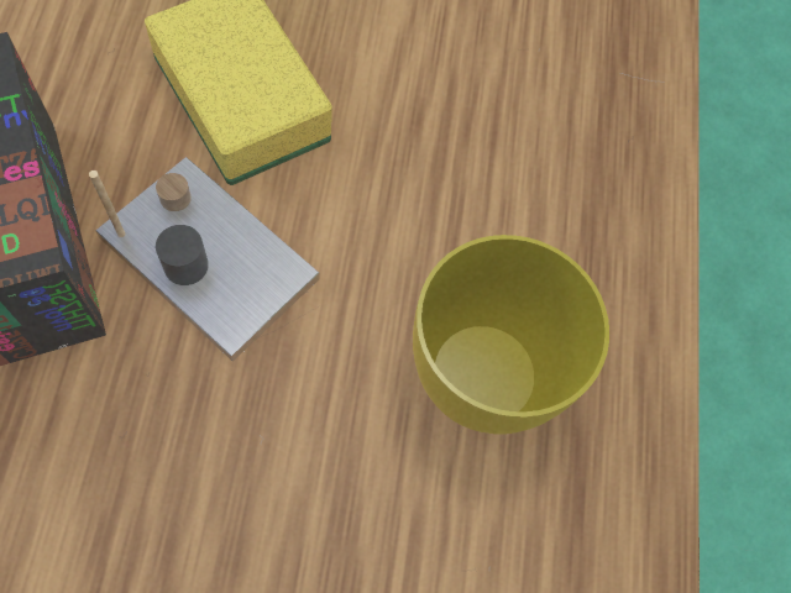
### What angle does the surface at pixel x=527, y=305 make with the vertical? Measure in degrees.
16

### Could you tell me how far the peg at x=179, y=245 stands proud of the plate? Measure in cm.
2.5

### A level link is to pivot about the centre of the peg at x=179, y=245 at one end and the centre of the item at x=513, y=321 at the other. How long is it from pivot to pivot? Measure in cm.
17.3

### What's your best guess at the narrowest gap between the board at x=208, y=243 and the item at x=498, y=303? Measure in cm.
6.9

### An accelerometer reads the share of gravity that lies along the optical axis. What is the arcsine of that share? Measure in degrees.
66

